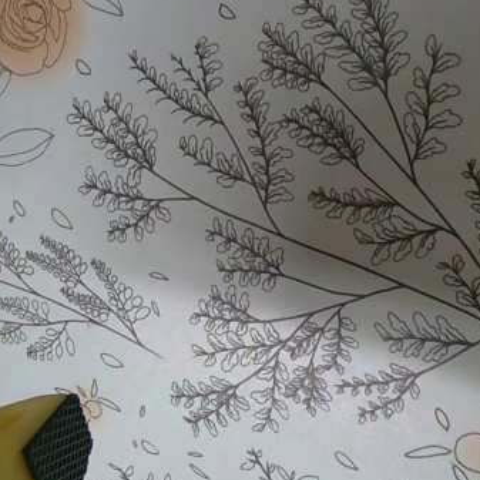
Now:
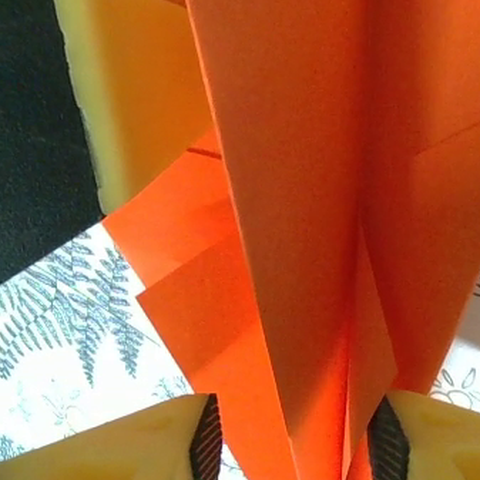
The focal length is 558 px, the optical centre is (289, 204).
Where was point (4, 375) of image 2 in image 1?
out of view
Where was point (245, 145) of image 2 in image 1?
moved
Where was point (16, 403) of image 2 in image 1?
out of view
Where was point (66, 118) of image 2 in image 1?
moved
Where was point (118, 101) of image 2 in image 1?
out of view
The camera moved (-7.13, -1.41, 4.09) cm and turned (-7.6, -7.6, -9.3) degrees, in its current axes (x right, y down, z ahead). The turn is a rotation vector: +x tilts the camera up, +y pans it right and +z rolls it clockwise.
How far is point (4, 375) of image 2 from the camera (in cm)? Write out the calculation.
In image 1: out of view, so can't triangulate
Estimated depth ≈ 18.9 cm
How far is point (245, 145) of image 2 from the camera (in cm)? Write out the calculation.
In image 1: it moved, so can't triangulate
Estimated depth ≈ 6.8 cm
